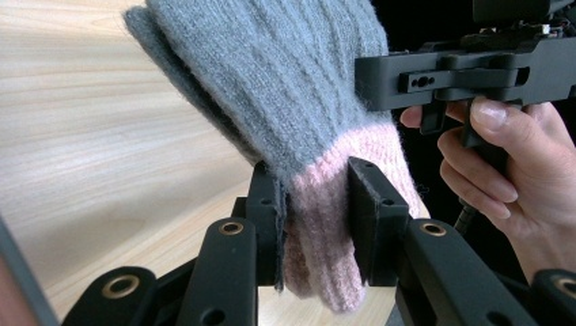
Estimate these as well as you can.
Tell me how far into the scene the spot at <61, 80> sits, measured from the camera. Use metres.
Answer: The depth is 0.227 m.
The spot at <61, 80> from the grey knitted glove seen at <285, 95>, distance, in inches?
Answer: I'd say 9.0 in.
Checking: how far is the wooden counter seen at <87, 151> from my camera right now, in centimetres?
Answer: Around 21.8 cm.
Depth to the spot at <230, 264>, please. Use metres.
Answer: Depth: 0.057 m.
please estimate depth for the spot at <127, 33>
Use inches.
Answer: Its depth is about 11.2 in.
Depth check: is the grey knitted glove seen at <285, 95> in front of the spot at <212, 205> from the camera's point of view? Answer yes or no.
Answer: yes
